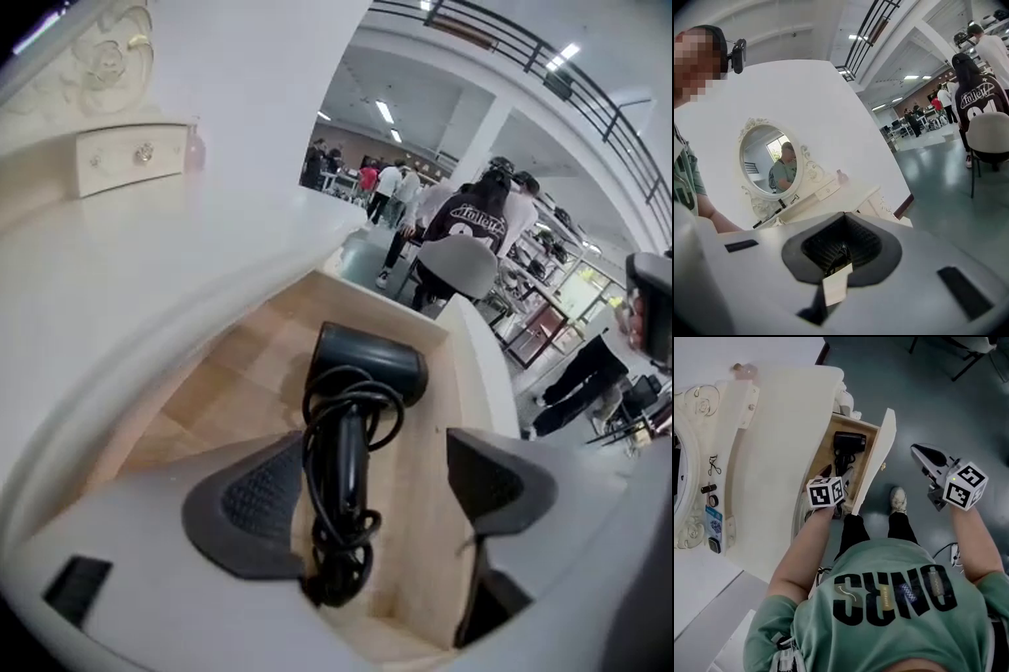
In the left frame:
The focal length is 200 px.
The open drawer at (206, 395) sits 19.5 cm from the camera.
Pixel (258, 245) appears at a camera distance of 13.7 cm.
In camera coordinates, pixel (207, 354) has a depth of 22.7 cm.
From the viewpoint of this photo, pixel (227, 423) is 18.1 cm away.
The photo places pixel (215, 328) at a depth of 9.9 cm.
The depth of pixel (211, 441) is 16.5 cm.
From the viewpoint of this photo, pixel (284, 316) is 29.9 cm away.
